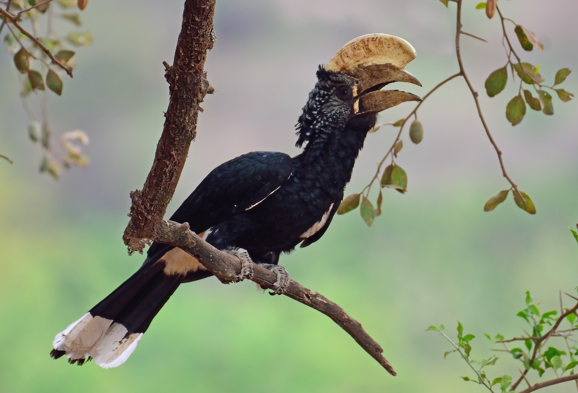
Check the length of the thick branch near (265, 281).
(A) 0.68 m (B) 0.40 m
(B)
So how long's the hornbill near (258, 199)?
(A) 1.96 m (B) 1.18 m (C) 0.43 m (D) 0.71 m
(D)
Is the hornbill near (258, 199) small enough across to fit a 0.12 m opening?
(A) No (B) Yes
(A)
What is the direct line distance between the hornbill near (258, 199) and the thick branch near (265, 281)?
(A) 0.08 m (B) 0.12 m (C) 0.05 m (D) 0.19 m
(B)
